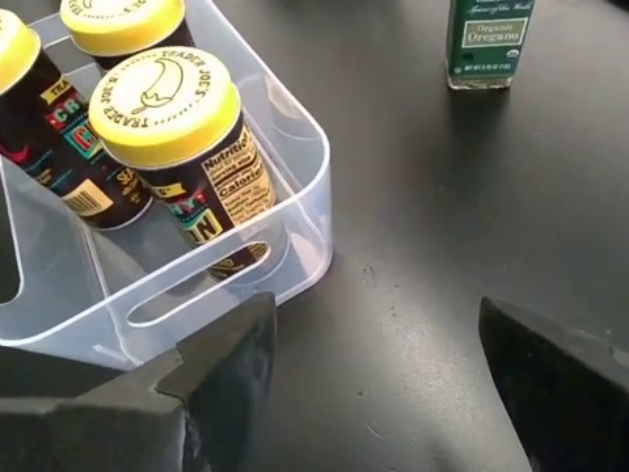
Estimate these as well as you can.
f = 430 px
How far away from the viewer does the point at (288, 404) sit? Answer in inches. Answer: 7.8 inches
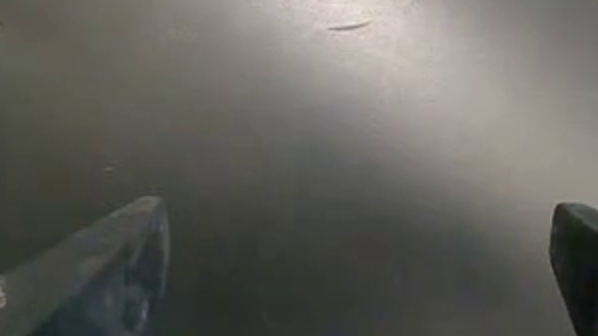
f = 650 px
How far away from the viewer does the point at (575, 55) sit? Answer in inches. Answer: 7.5 inches
